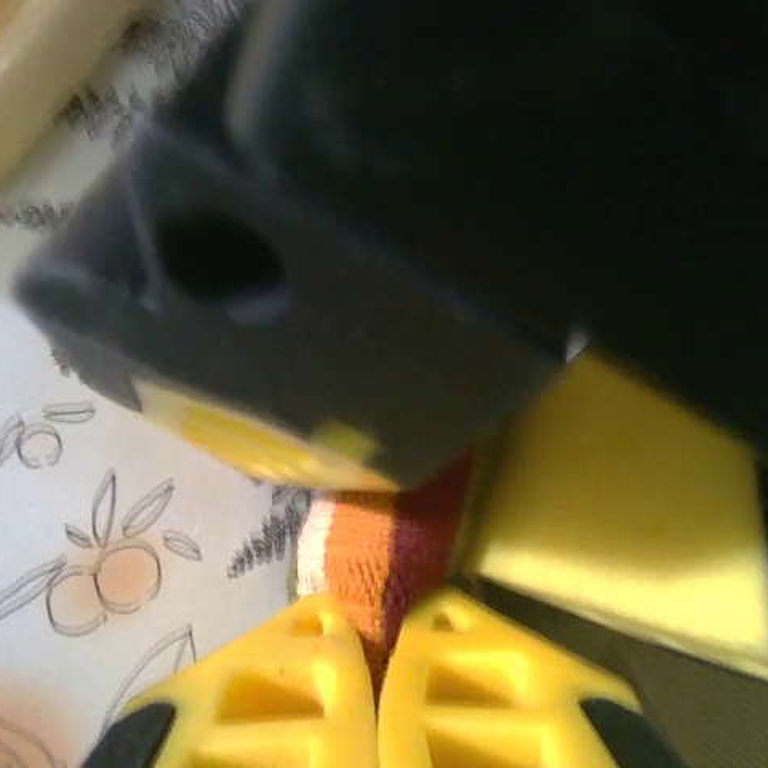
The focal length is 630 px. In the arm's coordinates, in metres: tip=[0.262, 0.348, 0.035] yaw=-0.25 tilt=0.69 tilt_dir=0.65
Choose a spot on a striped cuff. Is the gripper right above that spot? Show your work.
Striped cuff: pixel (386, 552)
Spot straight below the gripper: (314, 588)
Offset right in the image ≈ -0.003 m
Offset up in the image ≈ 0.012 m
Image right, in the arm's axes = (cos(yaw), sin(yaw)) = (cos(-0.25), sin(-0.25)) = (0.969, -0.247)
Image up, in the arm's axes = (-sin(yaw), cos(yaw)) = (0.247, 0.969)
Move = offset right · image right + offset up · image up = -0.003 · (0.969, -0.247) + 0.012 · (0.247, 0.969) = (0.000, 0.012) m
Goal = tip + move = (0.262, 0.348) + (0.000, 0.012) = (0.262, 0.360) m
Distance to move = √(0.000² + 0.012²) = 0.012 m
Lined up (within 0.02 m)? 0.012 < 0.02, so yes
